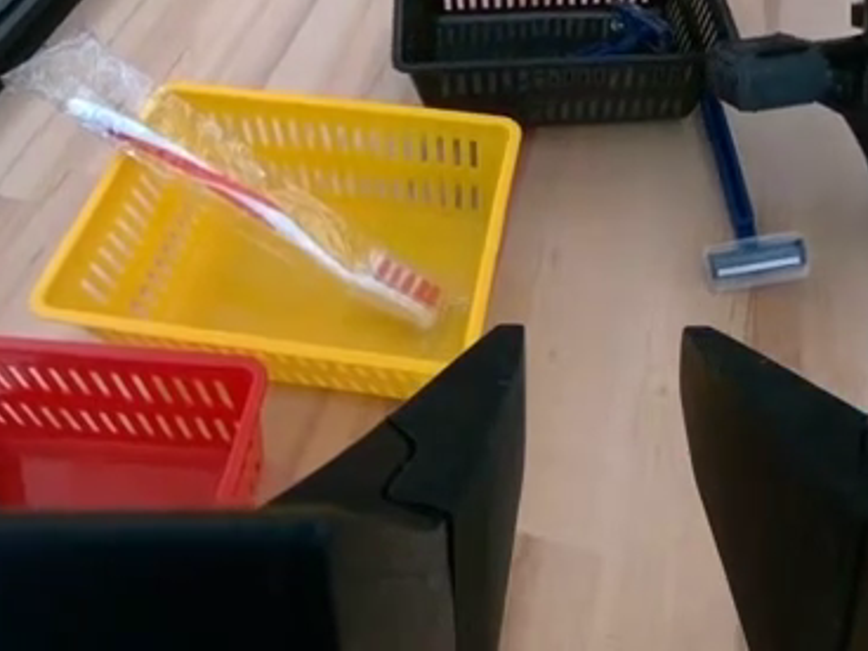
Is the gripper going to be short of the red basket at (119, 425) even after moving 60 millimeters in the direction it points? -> yep
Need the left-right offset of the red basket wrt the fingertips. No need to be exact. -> Around 159 millimeters left.
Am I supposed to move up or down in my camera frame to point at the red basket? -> Should be down.
